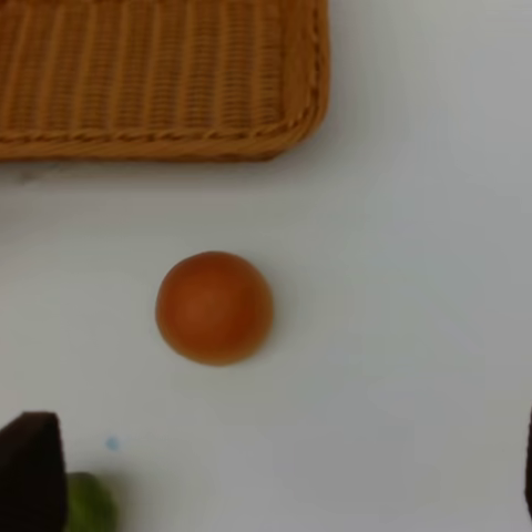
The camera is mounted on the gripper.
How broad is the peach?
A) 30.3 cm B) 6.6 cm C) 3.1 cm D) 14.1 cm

B

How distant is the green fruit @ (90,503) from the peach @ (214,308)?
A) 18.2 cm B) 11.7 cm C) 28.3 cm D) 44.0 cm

B

